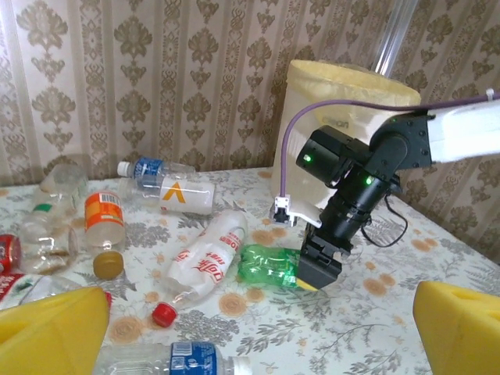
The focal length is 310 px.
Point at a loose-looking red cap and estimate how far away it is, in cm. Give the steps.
Pixel: (164, 316)
Edges: (155, 309), (172, 320)
Apparent size = sqrt((172 - 155)^2 + (320 - 309)^2) = 20 px
Real size: about 2.7 cm
Depth = focal length * real size / apparent size = 310 * 2.7 / 20 = 41.9 cm
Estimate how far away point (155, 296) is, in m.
0.436
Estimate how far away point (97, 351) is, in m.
0.090
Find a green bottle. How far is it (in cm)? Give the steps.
Pixel: (271, 266)
Edges: (266, 283), (270, 248)
Apparent size = sqrt((270 - 266)^2 + (283 - 248)^2) = 35 px
Real size: about 5.6 cm
Depth = focal length * real size / apparent size = 310 * 5.6 / 35 = 49.6 cm
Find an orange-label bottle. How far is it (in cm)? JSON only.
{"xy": [103, 206], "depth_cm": 49.0}
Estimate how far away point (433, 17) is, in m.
0.787
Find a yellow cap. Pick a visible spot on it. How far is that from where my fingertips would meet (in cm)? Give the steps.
Where the fingertips would meet: pixel (258, 299), depth: about 9.4 cm
Yellow cap: pixel (108, 263), depth: about 42.6 cm
Forward = object depth - fingertip depth = 42.6 - 9.4 = 33.2 cm
Right of the fingertips: about -20.5 cm
Down from the fingertips: about 7.2 cm
Straight-line distance = sqrt(forward^2 + right^2 + down^2) = sqrt(33.2^2 + (-20.5)^2 + 7.2^2) = 39.7 cm
